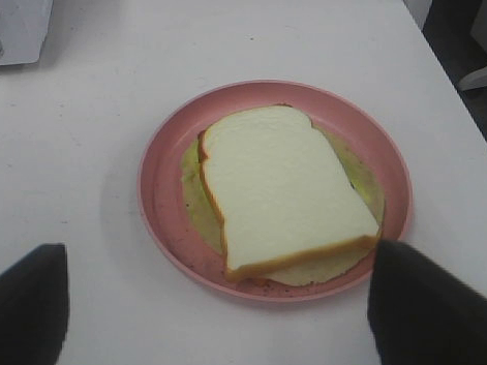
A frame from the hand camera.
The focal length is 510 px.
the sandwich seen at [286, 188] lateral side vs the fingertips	right
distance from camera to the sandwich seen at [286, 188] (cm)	37.1
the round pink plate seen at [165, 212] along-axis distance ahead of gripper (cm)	26.1
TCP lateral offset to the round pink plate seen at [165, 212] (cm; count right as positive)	-3.6
